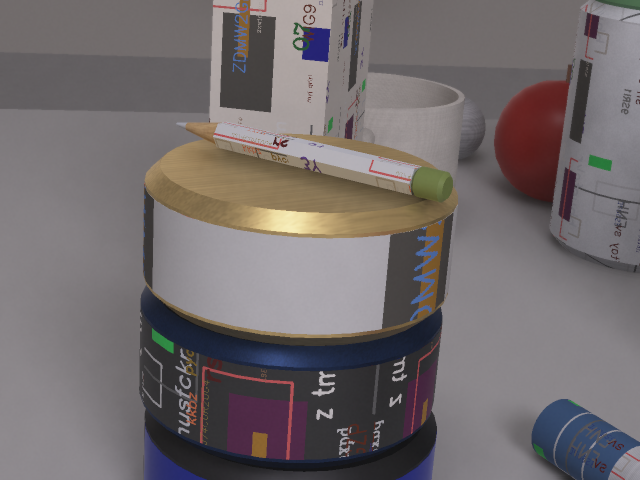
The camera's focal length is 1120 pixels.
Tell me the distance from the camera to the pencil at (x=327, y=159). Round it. 12 in
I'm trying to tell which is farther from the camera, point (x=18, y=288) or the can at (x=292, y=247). point (x=18, y=288)
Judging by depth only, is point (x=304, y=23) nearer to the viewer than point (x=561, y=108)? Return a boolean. true
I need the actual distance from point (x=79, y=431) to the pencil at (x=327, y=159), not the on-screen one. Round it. 6 in
